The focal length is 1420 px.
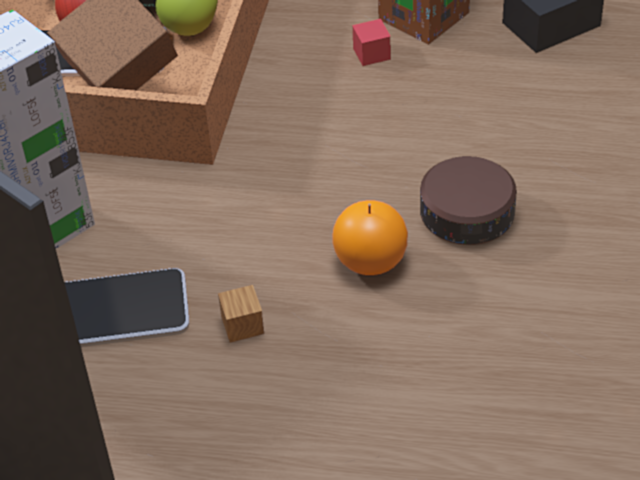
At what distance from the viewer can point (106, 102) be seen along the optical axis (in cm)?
130.1

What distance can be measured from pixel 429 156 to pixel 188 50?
0.948ft

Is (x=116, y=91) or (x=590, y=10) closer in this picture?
(x=116, y=91)

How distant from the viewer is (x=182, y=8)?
1.420m

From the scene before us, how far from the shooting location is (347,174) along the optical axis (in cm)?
131.9

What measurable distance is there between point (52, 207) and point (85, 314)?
103 mm

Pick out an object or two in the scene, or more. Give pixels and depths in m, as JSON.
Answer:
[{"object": "block", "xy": [241, 313], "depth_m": 1.167}, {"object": "cube", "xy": [371, 42], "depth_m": 1.407}]

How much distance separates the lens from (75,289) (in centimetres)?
122.2

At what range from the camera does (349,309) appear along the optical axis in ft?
3.952

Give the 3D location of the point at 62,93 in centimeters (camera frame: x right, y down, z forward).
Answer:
(-21.2, -12.1, 117.1)

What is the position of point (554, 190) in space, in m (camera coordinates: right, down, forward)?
(0.213, -0.045, 1.293)

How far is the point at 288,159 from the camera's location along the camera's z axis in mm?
1336

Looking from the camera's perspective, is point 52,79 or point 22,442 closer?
point 22,442

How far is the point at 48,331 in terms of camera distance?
0.735 m

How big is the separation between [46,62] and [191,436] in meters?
0.321

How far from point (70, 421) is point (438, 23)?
0.764 m

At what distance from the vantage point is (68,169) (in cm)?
122.4

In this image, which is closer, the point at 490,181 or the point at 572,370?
the point at 572,370
